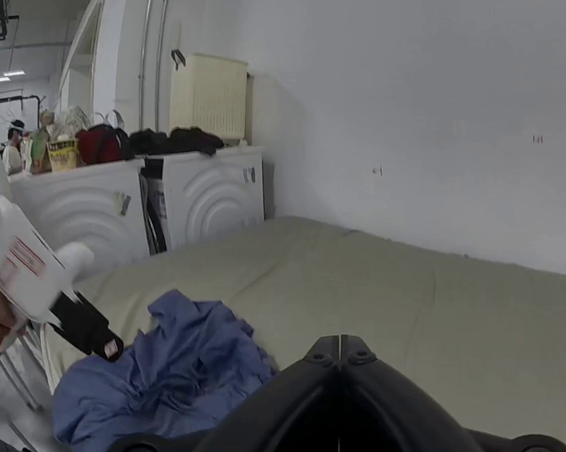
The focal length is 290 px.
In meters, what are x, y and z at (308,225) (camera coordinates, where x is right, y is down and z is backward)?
(0.112, -0.002, -1.311)

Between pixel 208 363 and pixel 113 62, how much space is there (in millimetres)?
1934

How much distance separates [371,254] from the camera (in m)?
0.976

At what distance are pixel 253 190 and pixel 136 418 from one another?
1.204m

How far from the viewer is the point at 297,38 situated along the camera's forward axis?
1.319 metres

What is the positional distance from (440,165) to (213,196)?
97.5cm

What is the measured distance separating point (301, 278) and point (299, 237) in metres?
0.347

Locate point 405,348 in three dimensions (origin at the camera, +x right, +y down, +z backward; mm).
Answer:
(233, 246, -506)

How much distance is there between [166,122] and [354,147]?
1.376 meters

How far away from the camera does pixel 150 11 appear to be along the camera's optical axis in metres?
1.511

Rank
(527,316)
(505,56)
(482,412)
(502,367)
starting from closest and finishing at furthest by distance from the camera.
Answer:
(482,412), (502,367), (527,316), (505,56)

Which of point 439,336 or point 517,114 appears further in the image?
point 517,114

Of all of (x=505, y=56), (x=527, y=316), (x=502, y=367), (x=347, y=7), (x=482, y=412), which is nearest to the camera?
(x=482, y=412)

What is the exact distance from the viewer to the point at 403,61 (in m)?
0.989

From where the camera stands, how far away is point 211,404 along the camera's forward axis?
1.348ft

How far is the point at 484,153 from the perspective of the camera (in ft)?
2.820

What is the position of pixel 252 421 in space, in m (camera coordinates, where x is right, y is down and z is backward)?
(-0.010, 0.048, -0.062)

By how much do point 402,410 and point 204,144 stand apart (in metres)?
1.285

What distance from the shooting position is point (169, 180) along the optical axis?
1120mm

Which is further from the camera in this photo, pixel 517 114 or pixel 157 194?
pixel 157 194

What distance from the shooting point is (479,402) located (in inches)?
13.35

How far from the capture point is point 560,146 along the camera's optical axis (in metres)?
0.650

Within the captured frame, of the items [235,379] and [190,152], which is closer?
[235,379]
